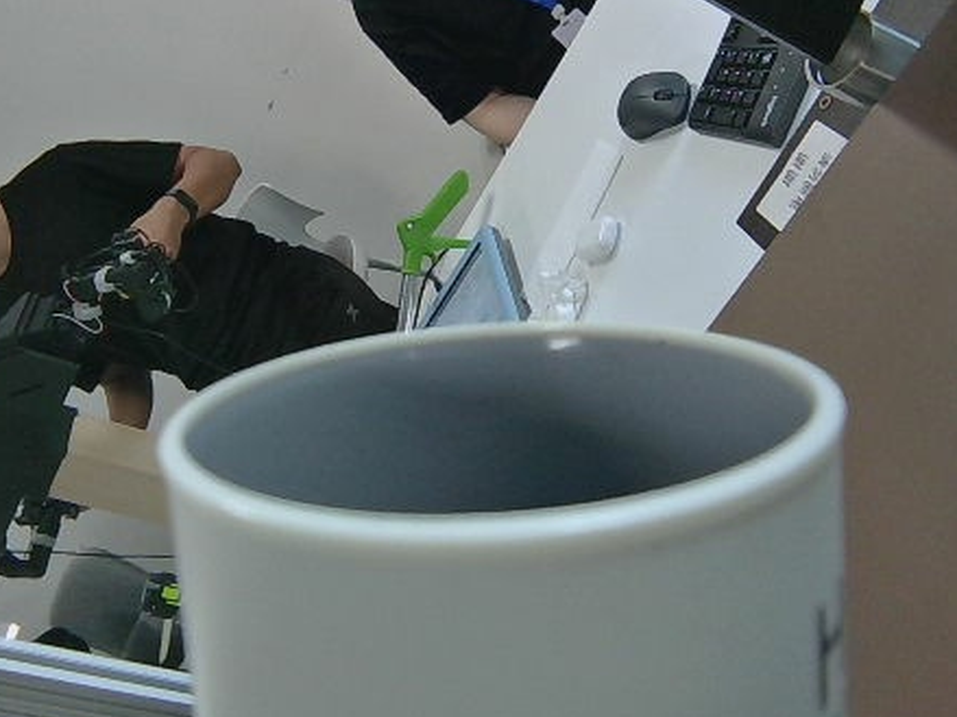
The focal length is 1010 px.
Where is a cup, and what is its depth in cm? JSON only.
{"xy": [495, 532], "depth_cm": 9.1}
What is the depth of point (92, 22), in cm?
244.0
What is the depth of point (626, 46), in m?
1.198
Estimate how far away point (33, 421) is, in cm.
144.0
